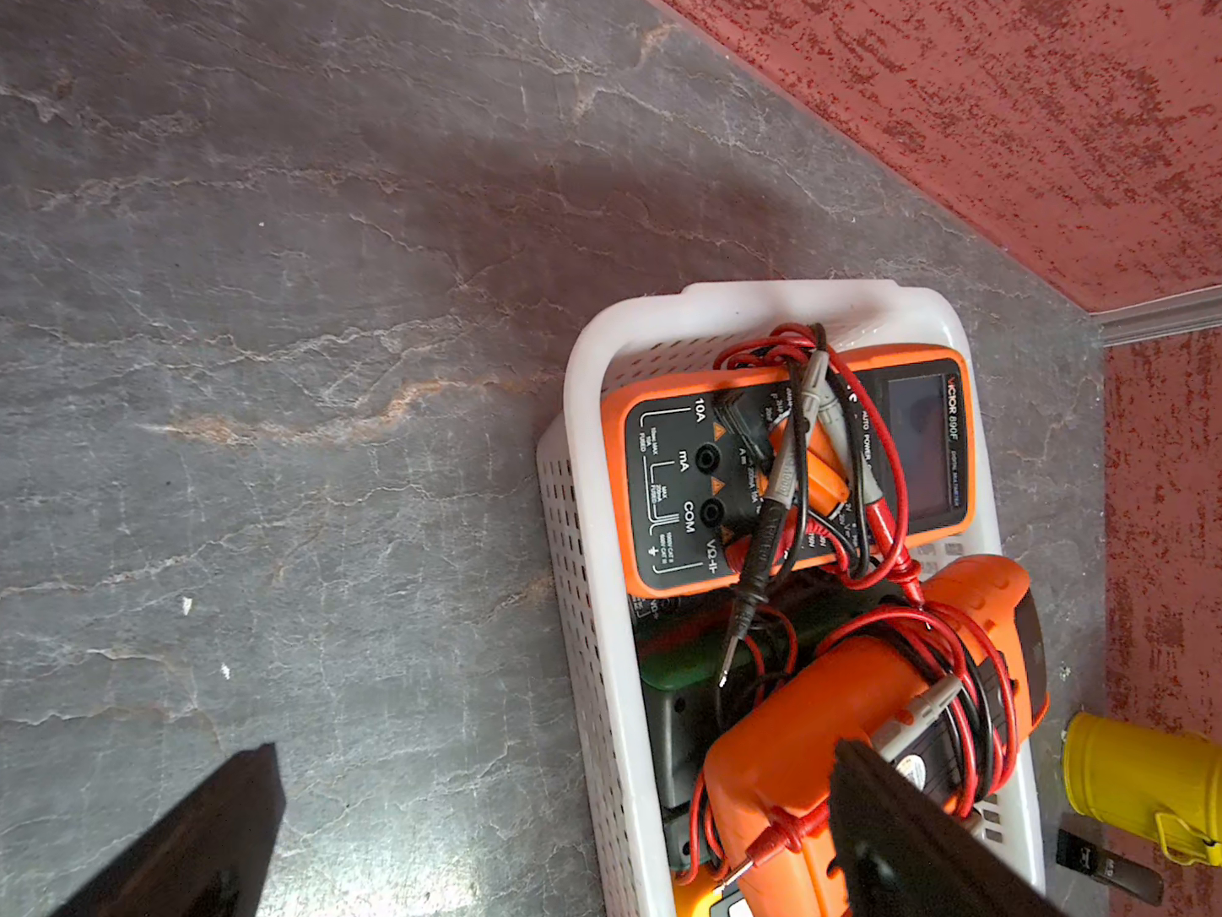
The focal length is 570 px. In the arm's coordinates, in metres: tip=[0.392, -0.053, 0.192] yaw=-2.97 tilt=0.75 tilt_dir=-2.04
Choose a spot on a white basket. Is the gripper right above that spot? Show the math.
White basket: at (649, 337)
Where the gripper would land: (352, 616)
Gap right in the picture ≈ 0.083 m
Gap up in the picture ≈ 0.101 m
Picture right, in the arm's axes = (cos(yaw), sin(yaw)) = (cos(-2.97), sin(-2.97)) = (-0.985, -0.171)
Picture up, in the arm's axes = (-sin(yaw), cos(yaw)) = (0.171, -0.985)
Move = gap right × picture right + gap up × picture up = 0.083 × (-0.985, -0.171) + 0.101 × (0.171, -0.985) = (-0.064, -0.114) m
Target = tip + move = (0.392, -0.053) + (-0.064, -0.114) = (0.328, -0.167) m
Length of the move = √((-0.064)² + (-0.114)²) = 0.131 m
Lined up (within 0.02 m)? 0.131 ≥ 0.02, so no
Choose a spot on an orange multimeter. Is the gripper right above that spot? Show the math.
Orange multimeter: at (688, 428)
Where the gripper would land: (352, 616)
Gap right in the picture ≈ 0.094 m
Gap up in the picture ≈ 0.070 m
Picture right, in the arm's axes = (cos(yaw), sin(yaw)) = (cos(-2.97), sin(-2.97)) = (-0.985, -0.171)
Picture up, in the arm's axes = (-sin(yaw), cos(yaw)) = (0.171, -0.985)
Move = gap right × picture right + gap up × picture up = 0.094 × (-0.985, -0.171) + 0.070 × (0.171, -0.985) = (-0.081, -0.085) m
Target = tip + move = (0.392, -0.053) + (-0.081, -0.085) = (0.311, -0.138) m
Length of the move = √((-0.081)² + (-0.085)²) = 0.117 m
Lined up (within 0.02 m)? 0.117 ≥ 0.02, so no
